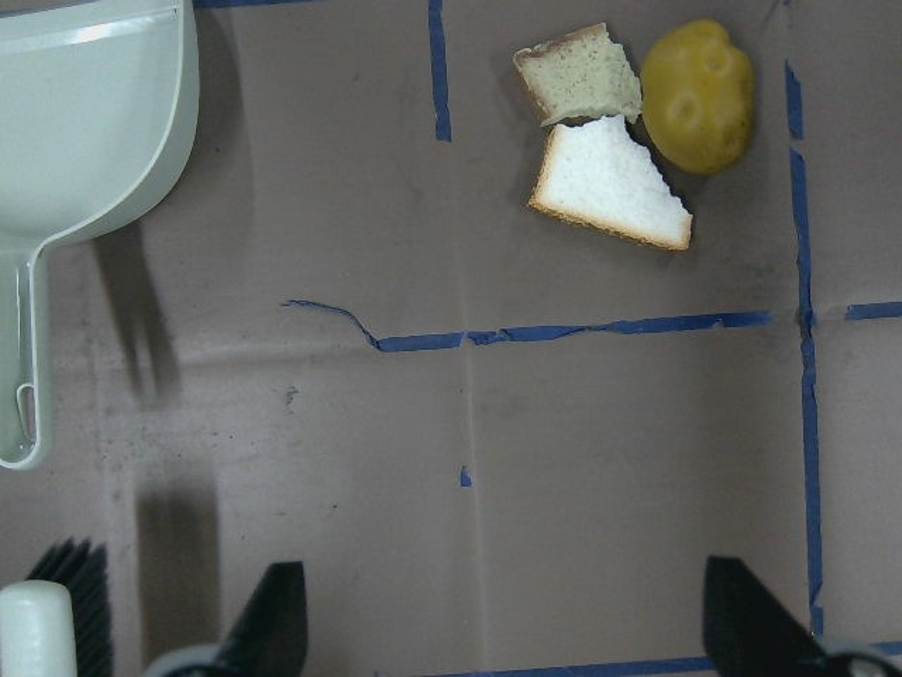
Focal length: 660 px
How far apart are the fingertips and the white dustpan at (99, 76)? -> 438 mm
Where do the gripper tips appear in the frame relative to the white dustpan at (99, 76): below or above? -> below
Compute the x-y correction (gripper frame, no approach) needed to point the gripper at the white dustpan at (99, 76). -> left by 249 mm / up by 201 mm
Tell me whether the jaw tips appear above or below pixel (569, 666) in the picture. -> above
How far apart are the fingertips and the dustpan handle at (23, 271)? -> 357 mm
